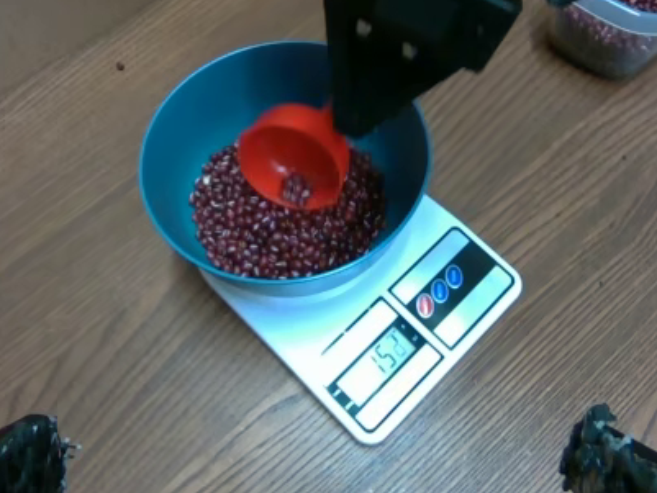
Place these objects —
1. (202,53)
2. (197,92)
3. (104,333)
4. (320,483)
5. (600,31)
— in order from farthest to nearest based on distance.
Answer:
(202,53)
(600,31)
(104,333)
(197,92)
(320,483)

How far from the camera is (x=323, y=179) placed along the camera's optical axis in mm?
309

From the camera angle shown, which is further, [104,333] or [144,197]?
[104,333]

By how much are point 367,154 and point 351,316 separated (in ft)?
0.366

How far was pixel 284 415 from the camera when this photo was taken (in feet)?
1.099

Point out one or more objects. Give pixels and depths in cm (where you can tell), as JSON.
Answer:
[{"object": "bowl", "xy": [164, 159], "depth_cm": 32.6}, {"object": "tub", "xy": [639, 4]}]

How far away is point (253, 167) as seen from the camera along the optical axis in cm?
31.8

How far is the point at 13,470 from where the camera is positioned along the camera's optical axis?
8.1cm

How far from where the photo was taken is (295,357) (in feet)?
1.087

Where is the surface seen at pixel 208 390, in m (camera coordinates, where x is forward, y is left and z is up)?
(0.344, 0.078, -0.094)

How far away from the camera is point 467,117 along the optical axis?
0.435 meters

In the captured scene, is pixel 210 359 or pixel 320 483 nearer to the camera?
pixel 320 483

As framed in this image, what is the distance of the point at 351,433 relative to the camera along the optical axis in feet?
1.075

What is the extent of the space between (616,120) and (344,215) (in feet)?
0.818

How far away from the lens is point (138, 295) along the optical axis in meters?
0.377

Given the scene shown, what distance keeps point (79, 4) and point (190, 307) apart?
0.993 ft

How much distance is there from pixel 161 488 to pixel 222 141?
0.227 m

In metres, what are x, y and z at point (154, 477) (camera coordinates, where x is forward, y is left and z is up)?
(0.321, 0.107, -0.142)
